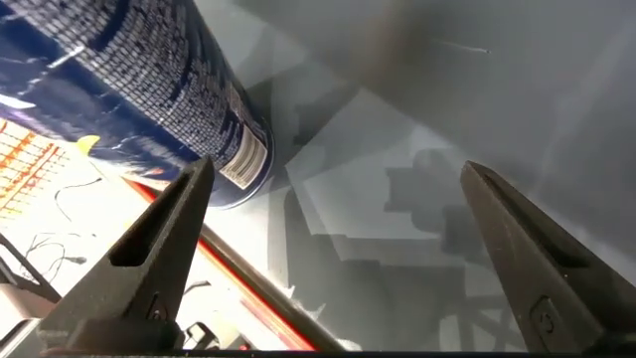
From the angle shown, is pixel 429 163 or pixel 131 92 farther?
pixel 429 163

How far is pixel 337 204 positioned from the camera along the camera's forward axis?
18.9 centimetres

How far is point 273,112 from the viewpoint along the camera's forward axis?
0.689 ft

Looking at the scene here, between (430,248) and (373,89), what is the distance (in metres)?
0.103

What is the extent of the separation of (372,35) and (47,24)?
190 millimetres

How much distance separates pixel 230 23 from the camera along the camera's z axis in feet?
0.753

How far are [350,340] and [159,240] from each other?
0.119m

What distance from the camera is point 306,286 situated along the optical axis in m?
0.175

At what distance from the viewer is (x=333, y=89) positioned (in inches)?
8.36

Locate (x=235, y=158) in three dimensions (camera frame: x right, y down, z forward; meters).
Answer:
(-0.039, -0.008, 0.158)

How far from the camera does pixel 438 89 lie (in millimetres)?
208

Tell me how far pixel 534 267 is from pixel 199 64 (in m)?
0.118

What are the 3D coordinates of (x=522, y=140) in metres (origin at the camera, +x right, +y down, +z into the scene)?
(0.121, -0.021, 0.194)

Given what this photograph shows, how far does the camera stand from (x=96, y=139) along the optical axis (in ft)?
0.344

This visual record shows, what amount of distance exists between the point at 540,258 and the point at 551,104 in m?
0.161

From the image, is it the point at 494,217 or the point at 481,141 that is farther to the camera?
the point at 481,141

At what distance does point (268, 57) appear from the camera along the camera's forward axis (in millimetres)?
221

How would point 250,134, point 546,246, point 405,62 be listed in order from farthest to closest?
point 405,62 → point 250,134 → point 546,246

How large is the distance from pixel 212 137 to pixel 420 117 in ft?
0.419

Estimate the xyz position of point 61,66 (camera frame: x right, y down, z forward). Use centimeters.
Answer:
(-6.2, -2.6, 7.9)

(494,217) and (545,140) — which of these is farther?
(545,140)

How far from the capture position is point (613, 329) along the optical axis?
63 millimetres

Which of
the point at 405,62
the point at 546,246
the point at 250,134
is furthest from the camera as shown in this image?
the point at 405,62
